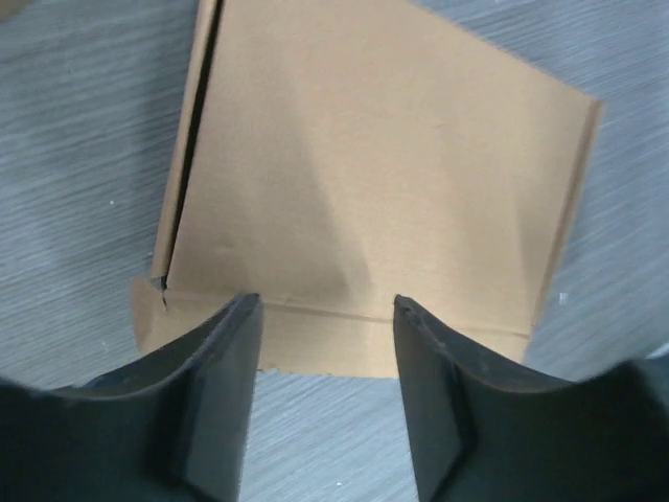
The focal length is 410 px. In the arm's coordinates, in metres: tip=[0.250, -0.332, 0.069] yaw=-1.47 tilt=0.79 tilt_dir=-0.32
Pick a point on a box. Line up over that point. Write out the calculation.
Box: pixel (366, 178)
Where the gripper would land: (309, 290)
Error right in the image ≈ 0.026 m
Error up in the image ≈ 0.045 m
Image right, in the arm's axes = (cos(yaw), sin(yaw)) = (cos(-1.47), sin(-1.47)) = (0.101, -0.995)
Image up, in the arm's axes = (-sin(yaw), cos(yaw)) = (0.995, 0.101)
Move = error right · image right + error up · image up = 0.026 · (0.101, -0.995) + 0.045 · (0.995, 0.101) = (0.047, -0.021) m
New position = tip + move = (0.250, -0.332) + (0.047, -0.021) = (0.297, -0.353) m
Distance to move = √(0.047² + (-0.021)²) = 0.051 m
Lined up to begin with (within 0.02 m)? 0.051 ≥ 0.02, so no
